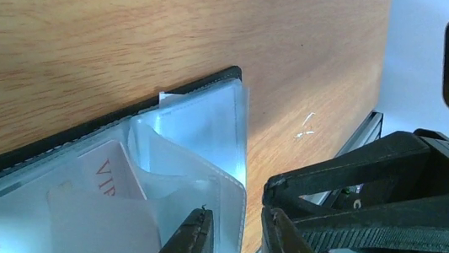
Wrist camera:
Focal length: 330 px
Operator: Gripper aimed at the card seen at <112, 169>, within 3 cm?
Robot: No
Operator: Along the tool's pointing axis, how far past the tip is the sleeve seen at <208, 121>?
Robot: That'd be 7.2 cm.
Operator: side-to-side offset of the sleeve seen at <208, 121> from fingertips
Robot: It comes to 1.5 cm left.
